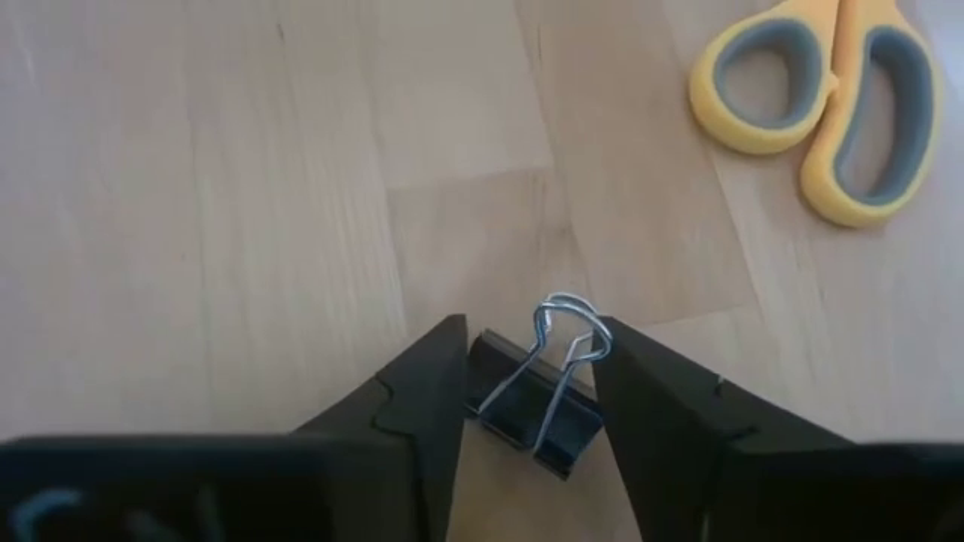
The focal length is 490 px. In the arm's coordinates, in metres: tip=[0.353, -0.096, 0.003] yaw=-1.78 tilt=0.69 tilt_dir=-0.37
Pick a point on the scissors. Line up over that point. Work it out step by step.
Scissors: at (832, 36)
Where the gripper would land: (521, 359)
Error right in the image ~ 0.094 m
Error up in the image ~ 0.097 m
Image right, in the arm's axes = (cos(yaw), sin(yaw)) = (cos(-1.78), sin(-1.78)) = (-0.208, -0.978)
Image up, in the arm's axes = (-sin(yaw), cos(yaw)) = (0.978, -0.208)
Move = error right * image right + error up * image up = 0.094 * (-0.208, -0.978) + 0.097 * (0.978, -0.208) = (0.075, -0.112) m
Target = tip + move = (0.353, -0.096) + (0.075, -0.112) = (0.428, -0.208) m
Distance to move = sqrt(0.075**2 + (-0.112)**2) = 0.135 m
Lined up before the move (within 0.02 m)? 0.135 >= 0.02, so no
